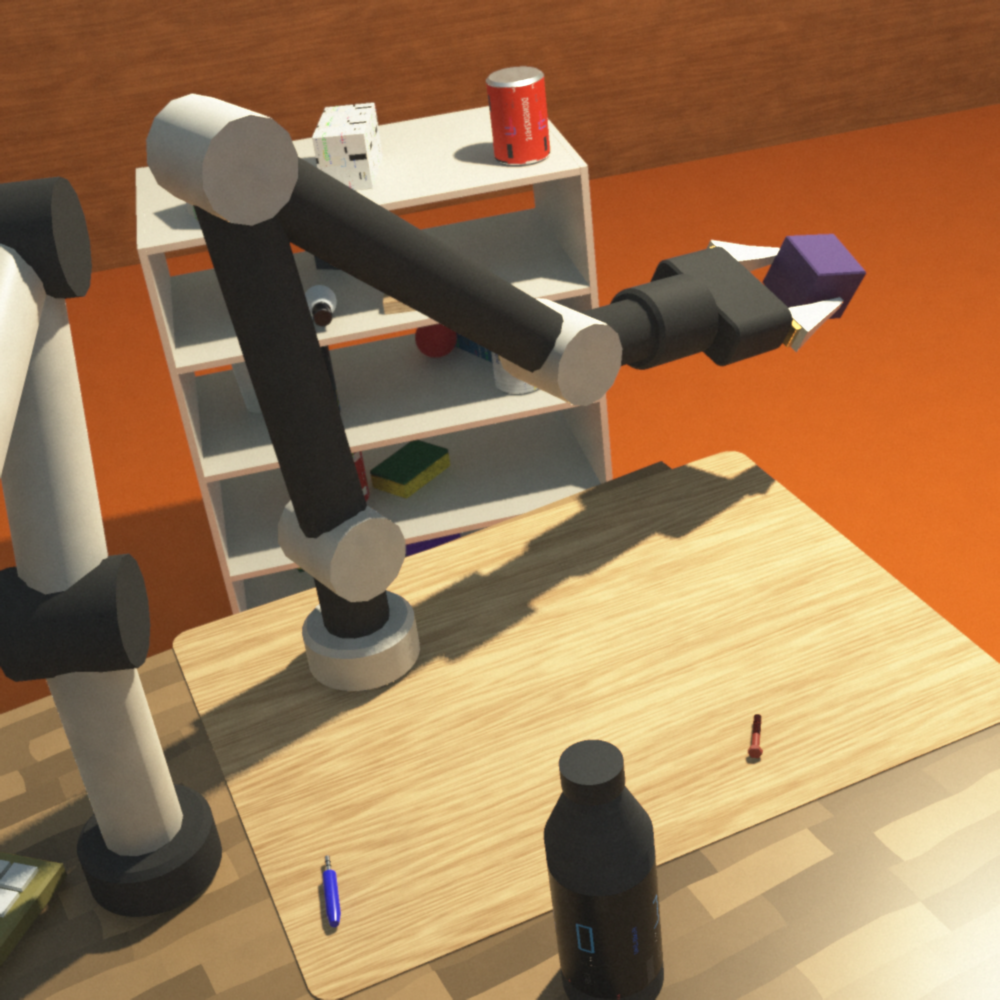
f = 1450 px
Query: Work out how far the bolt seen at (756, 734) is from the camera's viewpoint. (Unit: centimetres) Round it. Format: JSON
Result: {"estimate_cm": 87}
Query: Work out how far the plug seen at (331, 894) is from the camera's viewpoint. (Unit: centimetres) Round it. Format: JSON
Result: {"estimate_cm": 80}
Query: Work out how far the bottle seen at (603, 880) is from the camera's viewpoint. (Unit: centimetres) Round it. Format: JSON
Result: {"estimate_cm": 67}
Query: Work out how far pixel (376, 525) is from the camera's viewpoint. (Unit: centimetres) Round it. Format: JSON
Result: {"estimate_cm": 90}
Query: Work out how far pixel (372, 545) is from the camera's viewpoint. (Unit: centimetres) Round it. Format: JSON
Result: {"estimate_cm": 91}
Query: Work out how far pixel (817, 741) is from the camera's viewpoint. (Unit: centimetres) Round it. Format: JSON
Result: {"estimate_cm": 87}
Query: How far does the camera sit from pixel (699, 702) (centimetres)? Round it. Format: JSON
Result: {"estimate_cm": 91}
